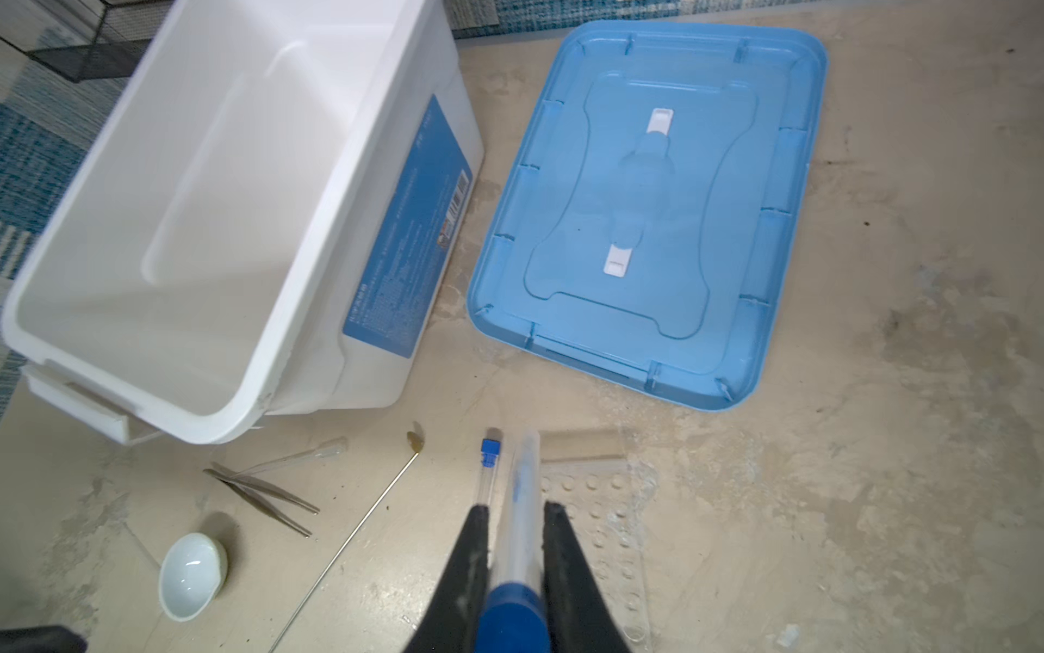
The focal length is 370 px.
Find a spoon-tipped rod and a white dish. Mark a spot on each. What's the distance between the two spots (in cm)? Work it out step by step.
Spoon-tipped rod: at (362, 520), depth ≈ 32.6 cm
White dish: at (192, 574), depth ≈ 34.3 cm
Gap across the image ≈ 17.6 cm
Depth gap = 34.3 − 32.6 = 1.7 cm
Total distance = √(gap across the image² + depth gap²) = √(17.6² + 1.7²) = 17.7 cm
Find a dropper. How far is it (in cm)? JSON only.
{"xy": [299, 455], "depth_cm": 36.0}
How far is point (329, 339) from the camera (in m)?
0.232
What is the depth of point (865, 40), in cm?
33.0
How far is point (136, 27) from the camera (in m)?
0.521
